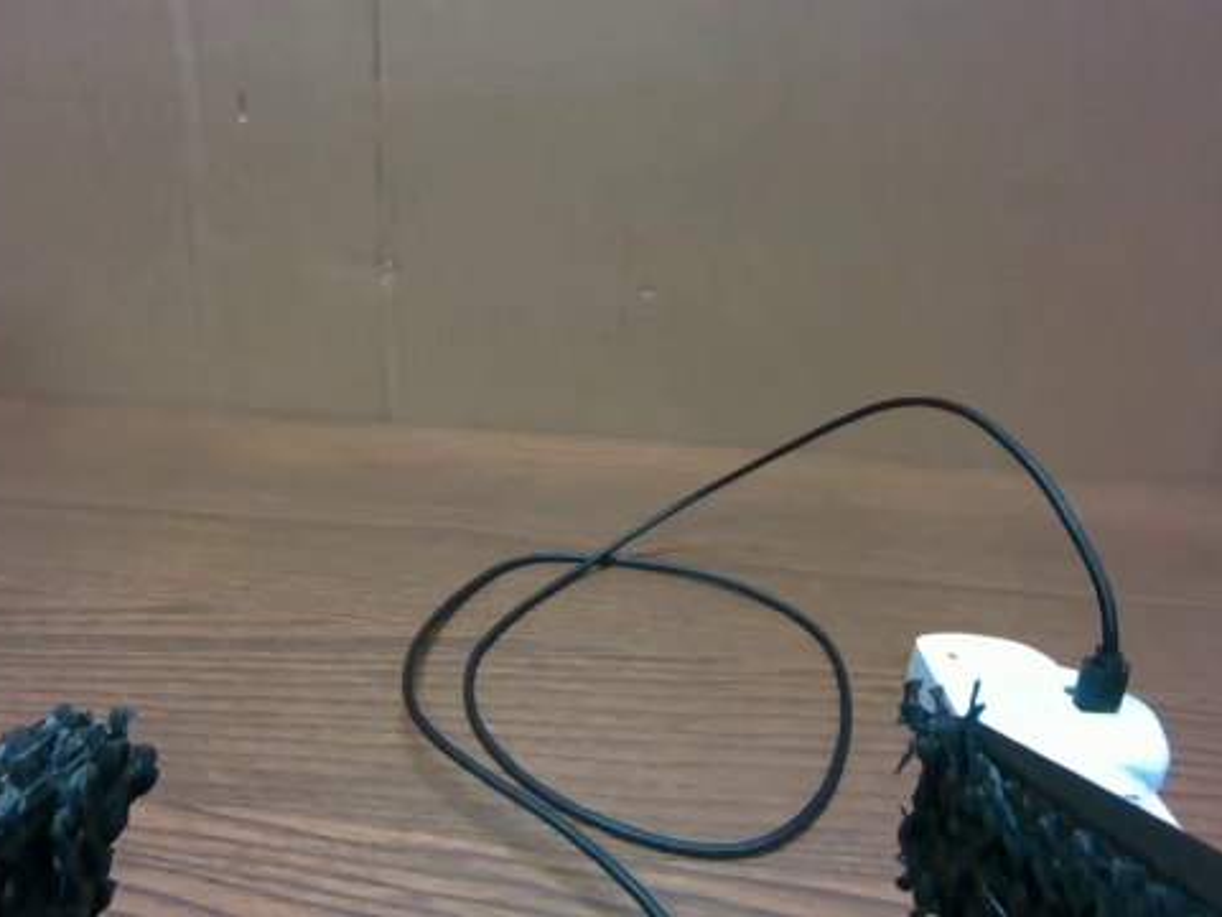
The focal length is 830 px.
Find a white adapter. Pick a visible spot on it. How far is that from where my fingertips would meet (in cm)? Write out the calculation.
Where the fingertips would meet: at (525, 758), depth ≈ 9.5 cm
White adapter: at (1108, 747), depth ≈ 27.4 cm
Ahead = object depth − fingertip depth = 27.4 − 9.5 = 17.9 cm
Right of the fingertips ≈ 19.5 cm
Down from the fingertips ≈ 6.3 cm
Distance = √(ahead² + right² + down²) = √(17.9² + 19.5² + 6.3²) = 27.2 cm
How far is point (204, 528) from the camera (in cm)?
50.2
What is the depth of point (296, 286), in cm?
62.1
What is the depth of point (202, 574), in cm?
45.7
